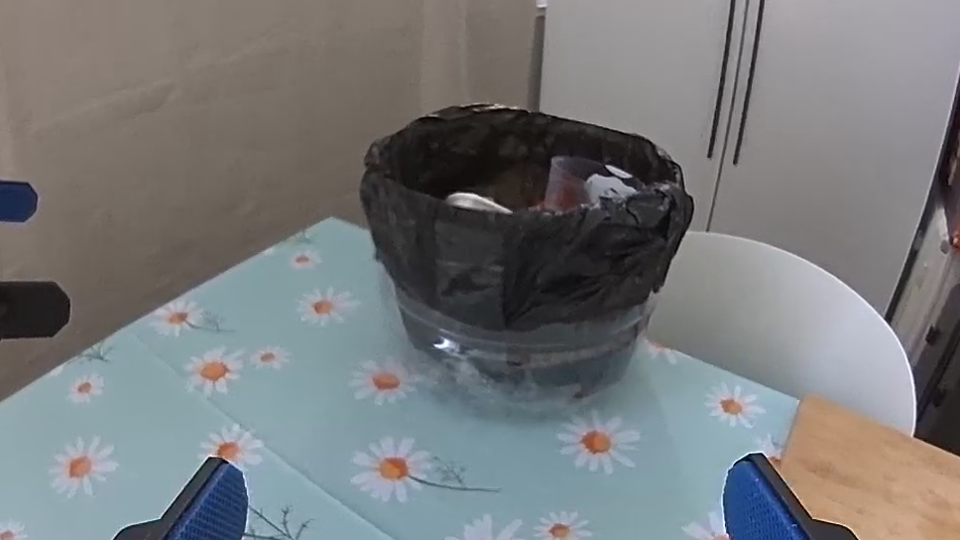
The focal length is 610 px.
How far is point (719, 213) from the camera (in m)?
1.392
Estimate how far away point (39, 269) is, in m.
0.637
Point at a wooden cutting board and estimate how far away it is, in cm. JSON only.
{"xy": [911, 500], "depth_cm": 37.0}
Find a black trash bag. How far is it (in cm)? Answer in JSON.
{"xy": [492, 272], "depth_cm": 38.1}
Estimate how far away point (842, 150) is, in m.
1.143
